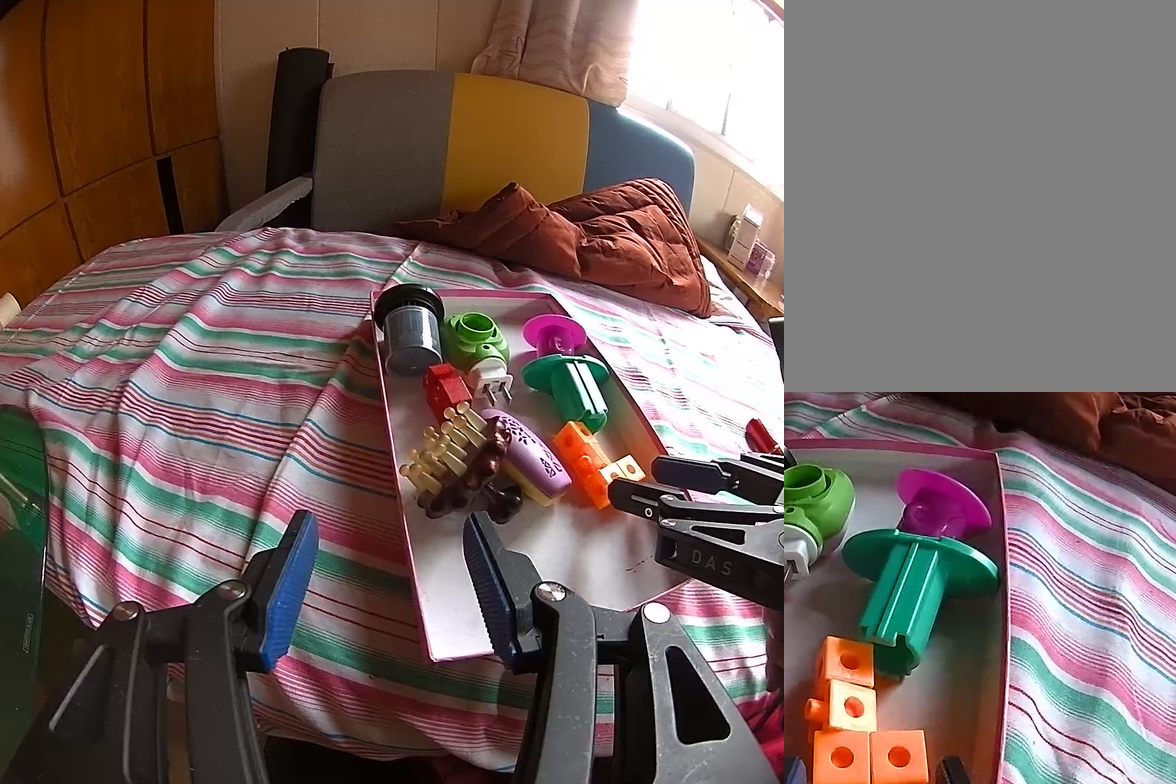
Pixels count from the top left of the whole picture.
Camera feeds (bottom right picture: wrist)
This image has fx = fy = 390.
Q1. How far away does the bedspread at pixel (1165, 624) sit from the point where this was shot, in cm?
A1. 23.6 centimeters.

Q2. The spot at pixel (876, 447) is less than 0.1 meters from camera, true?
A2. No.

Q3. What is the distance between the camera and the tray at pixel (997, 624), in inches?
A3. 6.8 inches.

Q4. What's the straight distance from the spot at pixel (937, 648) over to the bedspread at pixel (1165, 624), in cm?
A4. 15.4 centimeters.

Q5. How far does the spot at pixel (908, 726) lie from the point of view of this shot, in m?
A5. 0.151 meters.

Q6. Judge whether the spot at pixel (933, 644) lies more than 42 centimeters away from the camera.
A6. No.

